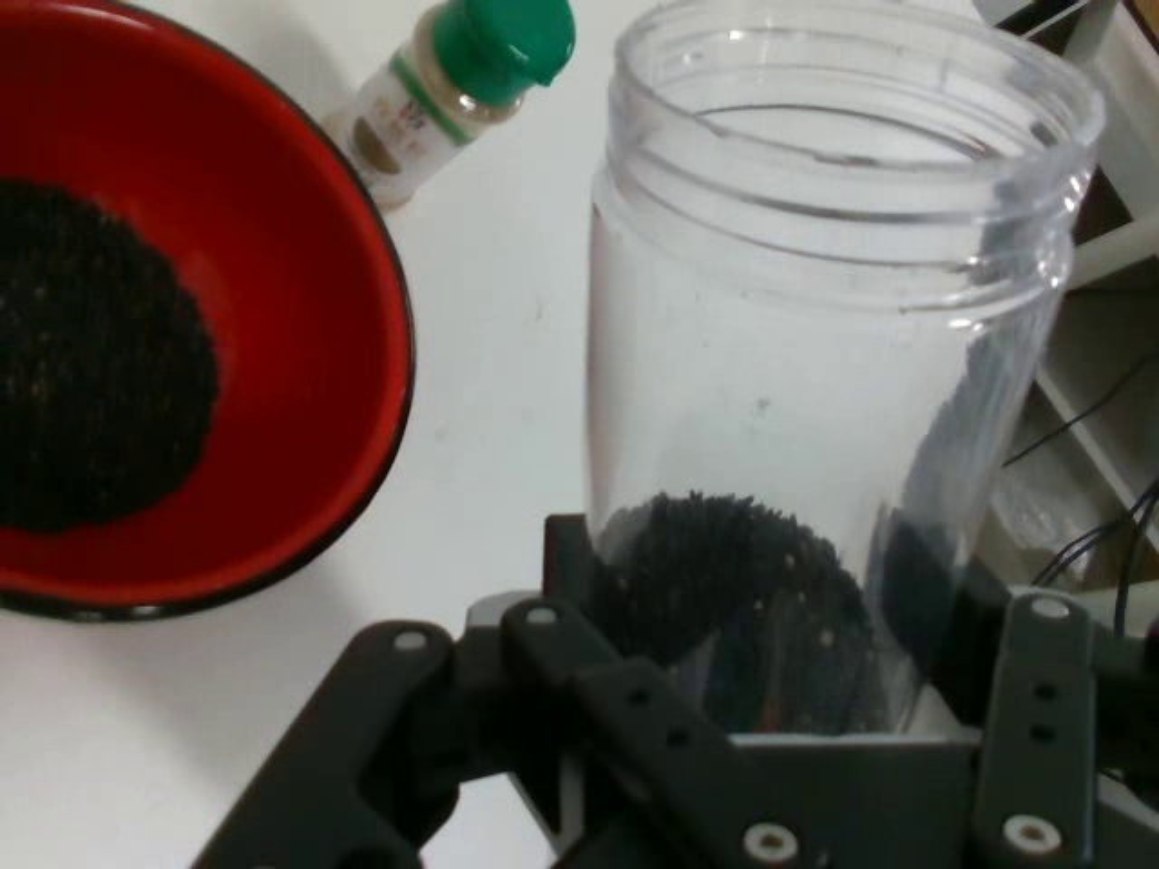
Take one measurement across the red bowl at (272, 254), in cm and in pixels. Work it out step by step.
Physical size ≈ 15.0 cm
Edge pixels: (207, 40), (207, 605)
Apparent size = 605 - 40 = 565 px
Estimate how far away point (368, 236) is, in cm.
31.5
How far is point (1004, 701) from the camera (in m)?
0.118
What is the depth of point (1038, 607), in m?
0.145
